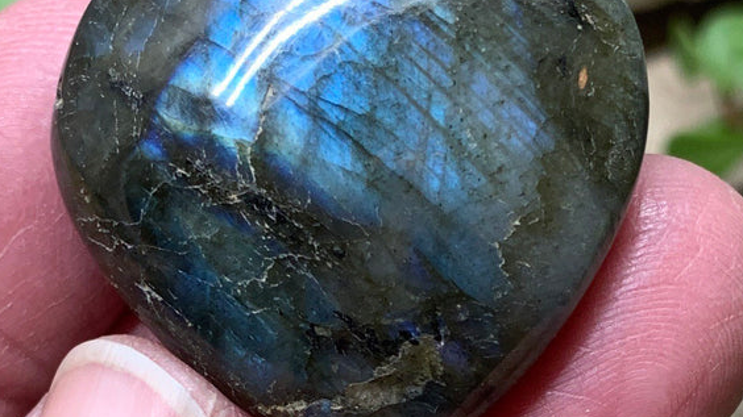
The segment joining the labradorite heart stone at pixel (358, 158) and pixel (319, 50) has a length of 0.8 centimeters.
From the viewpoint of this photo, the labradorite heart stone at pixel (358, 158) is 13.4 centimeters away.
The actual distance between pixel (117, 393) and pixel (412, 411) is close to 2.2 centimeters.
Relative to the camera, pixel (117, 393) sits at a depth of 14.1 centimeters.
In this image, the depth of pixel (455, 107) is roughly 13.5 centimeters.
